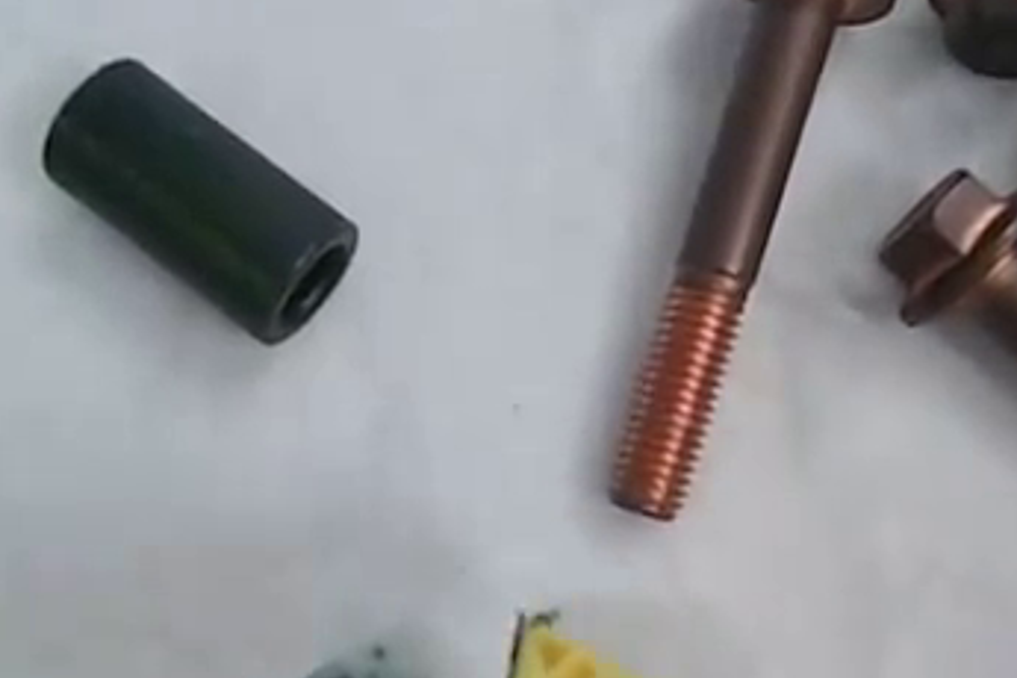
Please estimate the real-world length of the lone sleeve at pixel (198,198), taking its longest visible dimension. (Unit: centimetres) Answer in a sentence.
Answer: From one end to the other, the lone sleeve at pixel (198,198) is roughly 3.8 centimetres.
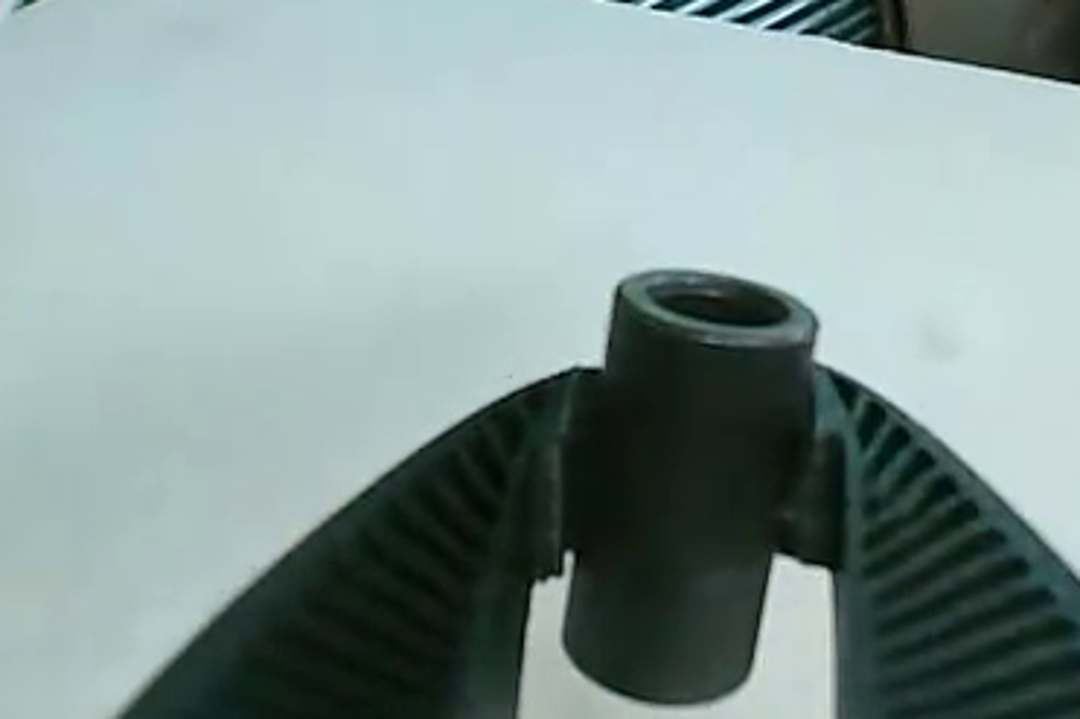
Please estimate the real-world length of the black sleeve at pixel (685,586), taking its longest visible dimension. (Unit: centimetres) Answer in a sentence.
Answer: From one end to the other, the black sleeve at pixel (685,586) is roughly 4.0 centimetres.
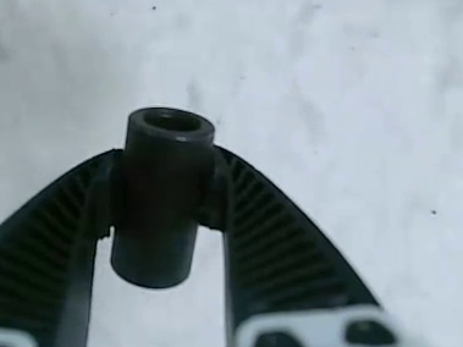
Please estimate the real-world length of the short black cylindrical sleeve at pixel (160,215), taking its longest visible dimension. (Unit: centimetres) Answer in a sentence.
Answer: From one end to the other, the short black cylindrical sleeve at pixel (160,215) is roughly 4.0 centimetres.
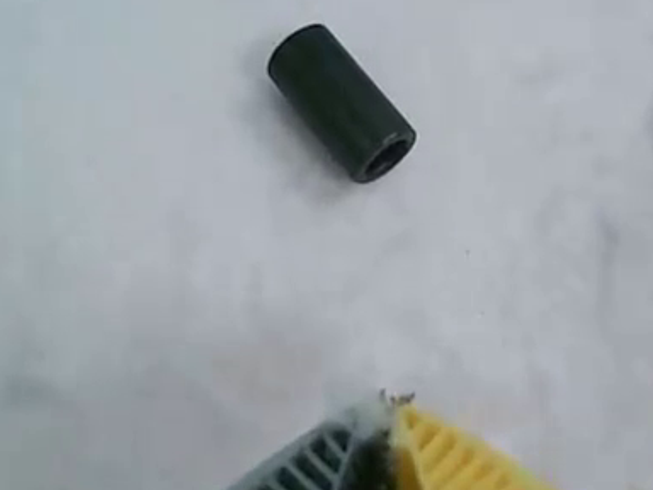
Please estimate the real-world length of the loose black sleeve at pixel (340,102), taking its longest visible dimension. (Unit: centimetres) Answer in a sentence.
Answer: From one end to the other, the loose black sleeve at pixel (340,102) is roughly 3.9 centimetres.
